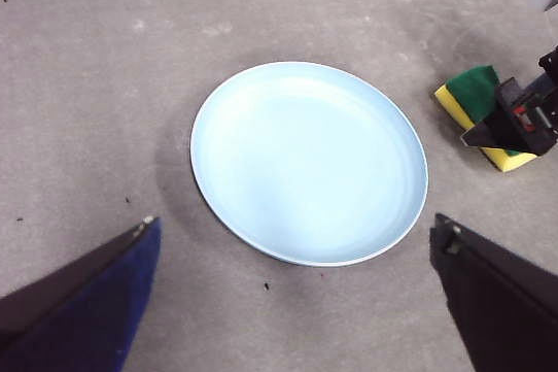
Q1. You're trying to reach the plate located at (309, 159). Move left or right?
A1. Right

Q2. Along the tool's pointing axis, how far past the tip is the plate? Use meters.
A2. 0.263 m

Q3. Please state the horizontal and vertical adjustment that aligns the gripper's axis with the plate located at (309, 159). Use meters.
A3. Right 0.011 m, then down 0.090 m

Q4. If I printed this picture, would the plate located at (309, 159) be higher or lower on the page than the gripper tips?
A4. Higher

